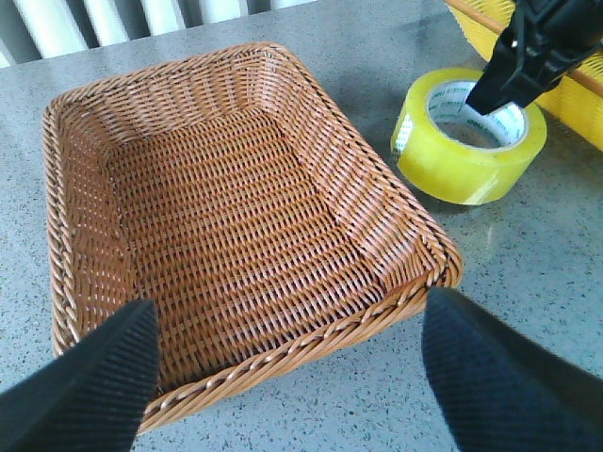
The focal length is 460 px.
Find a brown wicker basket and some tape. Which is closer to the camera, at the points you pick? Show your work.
Brown wicker basket: pixel (217, 192), depth ≈ 41.5 cm
Tape: pixel (465, 157), depth ≈ 35.2 cm
Compare the depths: 35.2 < 41.5
Closer to the camera: tape
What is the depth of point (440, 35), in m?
0.611
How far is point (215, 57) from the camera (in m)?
0.473
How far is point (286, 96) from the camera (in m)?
0.462
